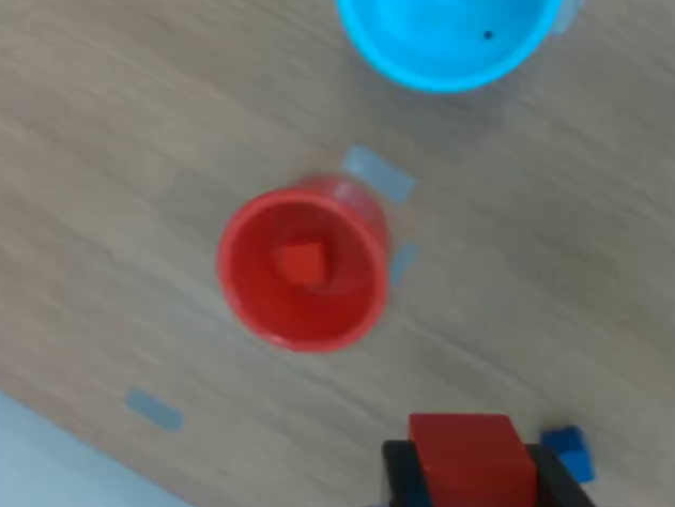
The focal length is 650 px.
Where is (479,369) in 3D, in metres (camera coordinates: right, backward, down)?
(0.093, -0.429, 0.076)

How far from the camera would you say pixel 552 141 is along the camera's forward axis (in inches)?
14.58

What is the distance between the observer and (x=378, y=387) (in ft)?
1.478

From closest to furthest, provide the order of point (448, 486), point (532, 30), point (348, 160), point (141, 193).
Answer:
1. point (448, 486)
2. point (532, 30)
3. point (348, 160)
4. point (141, 193)

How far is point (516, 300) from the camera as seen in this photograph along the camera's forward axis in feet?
1.337

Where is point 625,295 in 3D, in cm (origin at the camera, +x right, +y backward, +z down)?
(17.1, -39.3, 2.5)

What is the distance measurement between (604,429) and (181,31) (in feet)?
1.192

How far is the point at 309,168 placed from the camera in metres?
0.405

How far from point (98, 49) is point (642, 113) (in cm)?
31.9

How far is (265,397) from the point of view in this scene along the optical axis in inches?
18.61

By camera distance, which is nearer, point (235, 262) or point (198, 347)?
point (235, 262)

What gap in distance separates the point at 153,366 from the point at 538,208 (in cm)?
29.3

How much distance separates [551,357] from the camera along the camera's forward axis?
0.416m

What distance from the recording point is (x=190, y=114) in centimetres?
40.9

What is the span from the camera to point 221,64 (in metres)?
0.394

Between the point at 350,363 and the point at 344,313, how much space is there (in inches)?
2.85

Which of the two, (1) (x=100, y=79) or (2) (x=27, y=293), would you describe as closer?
(1) (x=100, y=79)

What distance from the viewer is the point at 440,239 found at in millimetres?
404

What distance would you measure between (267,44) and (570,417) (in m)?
0.302

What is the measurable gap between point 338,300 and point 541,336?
0.130 metres

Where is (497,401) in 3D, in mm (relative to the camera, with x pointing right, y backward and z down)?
(106, -435, 98)

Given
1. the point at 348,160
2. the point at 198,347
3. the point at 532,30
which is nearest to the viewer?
the point at 532,30

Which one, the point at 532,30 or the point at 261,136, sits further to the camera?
the point at 261,136
